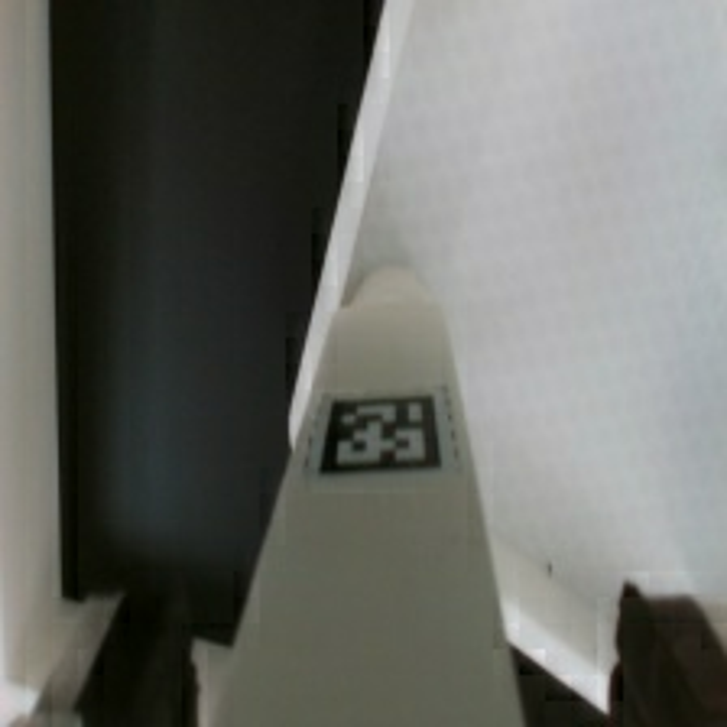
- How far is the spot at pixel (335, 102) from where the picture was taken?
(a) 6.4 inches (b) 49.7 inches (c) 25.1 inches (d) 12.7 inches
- a
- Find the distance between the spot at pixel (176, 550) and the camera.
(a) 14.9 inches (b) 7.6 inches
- b
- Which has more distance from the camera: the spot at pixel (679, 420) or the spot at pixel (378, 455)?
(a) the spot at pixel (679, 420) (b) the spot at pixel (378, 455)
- a
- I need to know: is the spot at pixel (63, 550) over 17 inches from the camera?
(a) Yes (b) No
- b
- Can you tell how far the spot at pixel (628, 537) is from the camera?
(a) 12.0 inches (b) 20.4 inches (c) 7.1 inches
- c
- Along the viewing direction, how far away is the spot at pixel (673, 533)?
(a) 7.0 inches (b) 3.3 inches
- a
